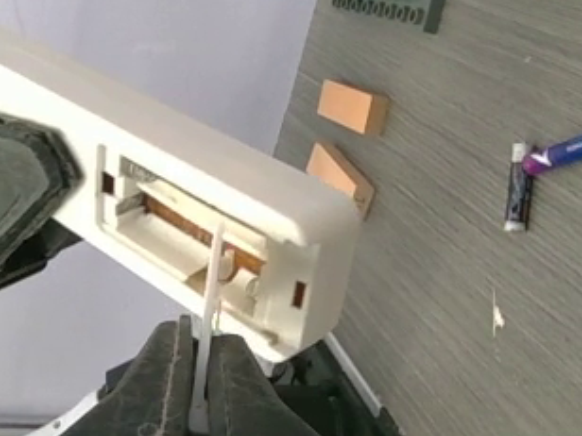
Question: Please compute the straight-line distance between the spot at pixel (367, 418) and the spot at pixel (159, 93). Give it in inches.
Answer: approx. 14.1 inches

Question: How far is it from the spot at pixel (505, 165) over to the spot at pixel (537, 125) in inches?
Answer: approx. 1.1 inches

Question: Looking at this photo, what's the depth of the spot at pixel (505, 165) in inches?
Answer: approx. 16.6 inches

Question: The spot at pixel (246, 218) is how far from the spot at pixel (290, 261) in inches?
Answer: approx. 0.5 inches

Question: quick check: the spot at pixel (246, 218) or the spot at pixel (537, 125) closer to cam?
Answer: the spot at pixel (246, 218)

